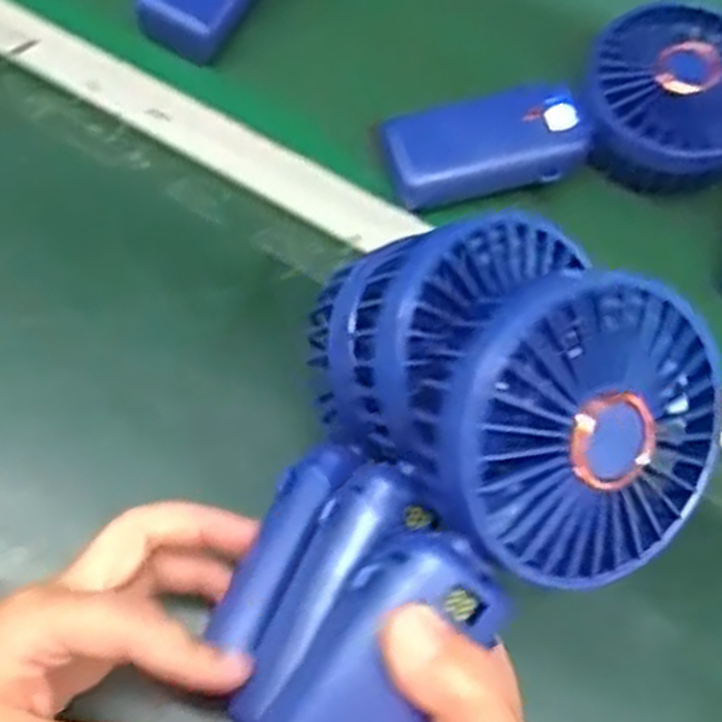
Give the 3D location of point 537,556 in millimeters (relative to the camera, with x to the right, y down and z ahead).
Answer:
(49, 55, 265)

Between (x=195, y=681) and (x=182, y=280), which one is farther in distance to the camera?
(x=182, y=280)

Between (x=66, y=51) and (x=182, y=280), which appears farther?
(x=66, y=51)

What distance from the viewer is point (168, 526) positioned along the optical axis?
1.082ft

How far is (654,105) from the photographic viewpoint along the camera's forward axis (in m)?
0.471

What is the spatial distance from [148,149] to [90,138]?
0.027 metres

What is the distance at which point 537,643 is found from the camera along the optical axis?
1.279ft

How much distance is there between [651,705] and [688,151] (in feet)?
0.814

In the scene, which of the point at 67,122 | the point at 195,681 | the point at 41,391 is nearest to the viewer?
the point at 195,681

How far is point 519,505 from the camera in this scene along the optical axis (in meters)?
0.259

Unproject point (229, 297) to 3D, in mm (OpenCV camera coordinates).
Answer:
(-59, -27, 439)

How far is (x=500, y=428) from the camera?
25.4cm

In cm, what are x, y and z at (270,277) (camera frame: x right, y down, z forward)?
(-4.1, -3.6, 44.5)

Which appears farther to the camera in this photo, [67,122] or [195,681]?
[67,122]

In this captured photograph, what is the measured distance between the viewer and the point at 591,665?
0.387m

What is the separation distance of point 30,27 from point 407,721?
1.290 feet

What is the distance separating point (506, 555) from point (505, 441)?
0.106ft

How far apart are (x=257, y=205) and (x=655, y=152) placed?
0.605ft

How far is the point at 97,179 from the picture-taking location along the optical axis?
456mm

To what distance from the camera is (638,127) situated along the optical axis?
0.469m

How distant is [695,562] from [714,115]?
20.5 centimetres

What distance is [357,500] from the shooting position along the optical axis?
0.296m

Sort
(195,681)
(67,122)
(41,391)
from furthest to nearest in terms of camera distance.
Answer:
(67,122)
(41,391)
(195,681)
